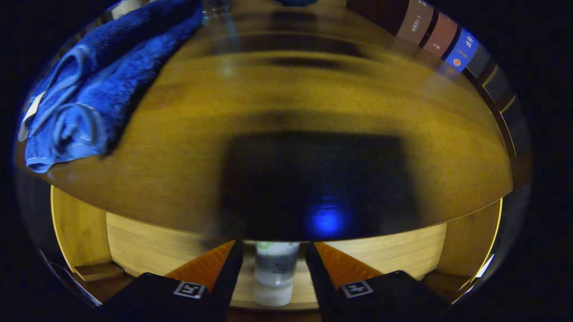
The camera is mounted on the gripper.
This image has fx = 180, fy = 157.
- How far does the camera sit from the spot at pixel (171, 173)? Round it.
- 7 centimeters
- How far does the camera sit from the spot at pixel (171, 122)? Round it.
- 8 centimeters
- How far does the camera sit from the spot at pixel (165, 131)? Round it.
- 7 centimeters
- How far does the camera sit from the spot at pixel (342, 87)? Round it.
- 8 centimeters
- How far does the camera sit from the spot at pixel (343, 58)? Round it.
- 9 centimeters
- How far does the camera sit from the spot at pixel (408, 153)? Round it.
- 8 centimeters
